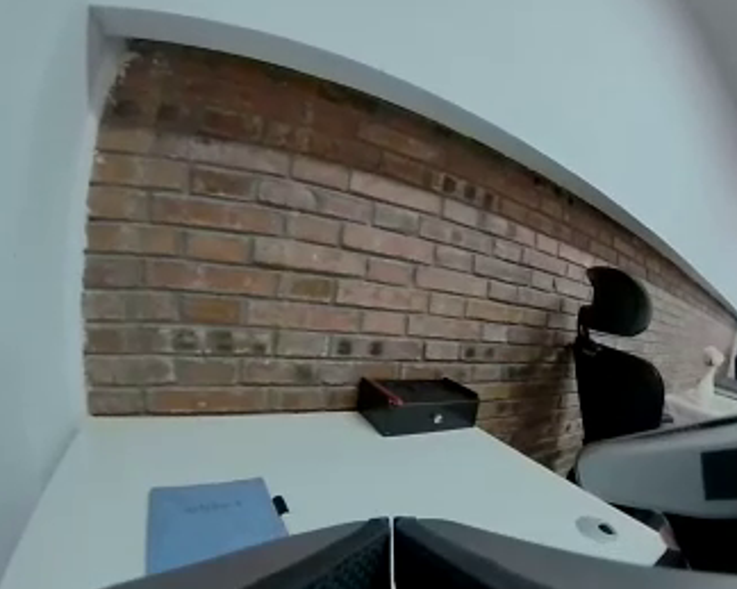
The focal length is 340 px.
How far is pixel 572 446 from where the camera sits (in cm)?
120.2

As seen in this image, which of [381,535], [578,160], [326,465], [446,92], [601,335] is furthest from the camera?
[601,335]

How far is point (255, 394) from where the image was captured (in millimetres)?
652

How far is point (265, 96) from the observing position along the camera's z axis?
62.1cm

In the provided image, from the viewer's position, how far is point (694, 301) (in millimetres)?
1803

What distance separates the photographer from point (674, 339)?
1651 millimetres

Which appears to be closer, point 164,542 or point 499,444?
point 164,542

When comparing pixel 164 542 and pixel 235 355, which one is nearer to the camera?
pixel 164 542

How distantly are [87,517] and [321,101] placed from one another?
78.0 cm

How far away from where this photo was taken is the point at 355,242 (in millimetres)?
729

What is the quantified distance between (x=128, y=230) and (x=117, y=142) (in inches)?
6.27

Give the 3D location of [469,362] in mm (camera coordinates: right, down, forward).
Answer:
(275, 182, 893)

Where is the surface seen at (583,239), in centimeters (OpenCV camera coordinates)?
(74.5, -21.0, 108.8)

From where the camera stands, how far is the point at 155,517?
0.305 meters

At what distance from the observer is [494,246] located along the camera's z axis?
90.2 cm

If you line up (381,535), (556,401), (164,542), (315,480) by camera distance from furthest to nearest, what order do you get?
(556,401), (315,480), (164,542), (381,535)

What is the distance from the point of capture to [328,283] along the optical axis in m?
0.708

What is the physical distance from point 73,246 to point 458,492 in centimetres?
73.1

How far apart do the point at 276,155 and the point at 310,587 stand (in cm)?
69.2

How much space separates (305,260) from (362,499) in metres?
0.453

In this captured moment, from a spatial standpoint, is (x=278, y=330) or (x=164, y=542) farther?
(x=278, y=330)

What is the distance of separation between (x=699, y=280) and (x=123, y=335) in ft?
8.599

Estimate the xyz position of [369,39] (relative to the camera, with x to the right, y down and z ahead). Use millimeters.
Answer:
(-2, -444, 543)
